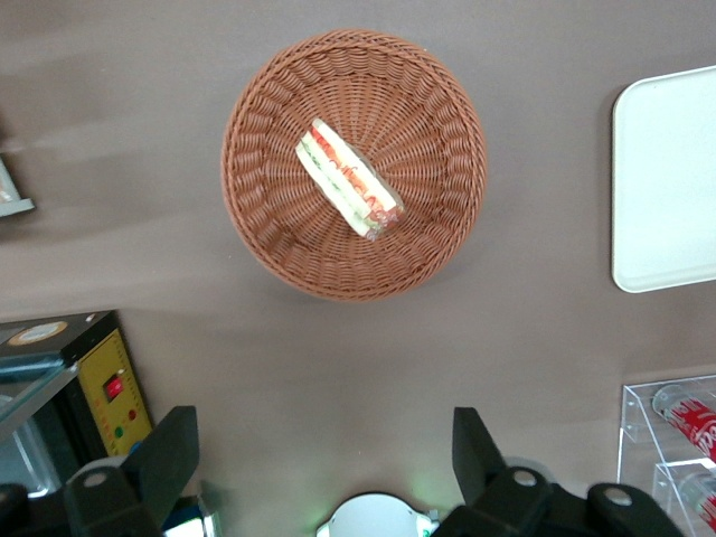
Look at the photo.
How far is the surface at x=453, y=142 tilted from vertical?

27 degrees

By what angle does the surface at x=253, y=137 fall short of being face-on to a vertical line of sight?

61 degrees

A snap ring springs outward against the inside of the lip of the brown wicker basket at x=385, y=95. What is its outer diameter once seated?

27.3 cm

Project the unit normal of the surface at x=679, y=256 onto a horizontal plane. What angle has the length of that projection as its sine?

0 degrees

